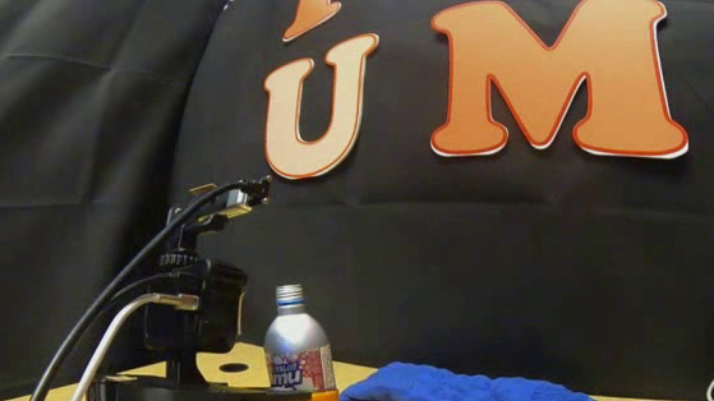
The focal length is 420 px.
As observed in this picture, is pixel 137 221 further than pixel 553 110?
Yes

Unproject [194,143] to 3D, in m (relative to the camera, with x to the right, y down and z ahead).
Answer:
(-0.464, -0.207, 1.102)

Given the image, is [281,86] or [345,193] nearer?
[345,193]

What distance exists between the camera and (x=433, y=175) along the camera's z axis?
0.645 metres

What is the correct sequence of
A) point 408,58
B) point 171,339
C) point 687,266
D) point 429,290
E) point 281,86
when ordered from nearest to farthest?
point 171,339
point 687,266
point 429,290
point 408,58
point 281,86

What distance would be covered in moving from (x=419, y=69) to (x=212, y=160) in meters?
0.599

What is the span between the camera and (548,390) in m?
0.460

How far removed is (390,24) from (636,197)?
0.584 metres

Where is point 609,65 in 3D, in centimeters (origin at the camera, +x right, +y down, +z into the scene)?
(33.7, -25.0, 48.3)

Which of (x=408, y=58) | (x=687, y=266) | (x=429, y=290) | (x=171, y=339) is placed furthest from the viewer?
(x=408, y=58)

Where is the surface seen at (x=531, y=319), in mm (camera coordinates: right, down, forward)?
(254, 191, 528)

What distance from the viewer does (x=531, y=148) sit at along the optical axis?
553mm

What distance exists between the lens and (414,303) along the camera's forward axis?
0.639 metres

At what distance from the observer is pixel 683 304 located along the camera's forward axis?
0.399 metres

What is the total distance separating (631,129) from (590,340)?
0.350m

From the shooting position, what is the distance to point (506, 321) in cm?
55.0

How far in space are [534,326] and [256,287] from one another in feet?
1.919

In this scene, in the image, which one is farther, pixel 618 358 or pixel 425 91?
pixel 425 91

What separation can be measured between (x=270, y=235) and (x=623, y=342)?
697 mm

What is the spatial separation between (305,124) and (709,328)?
2.704 ft

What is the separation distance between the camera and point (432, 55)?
67.9cm

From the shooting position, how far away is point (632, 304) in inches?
17.48

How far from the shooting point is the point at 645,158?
44.7 cm
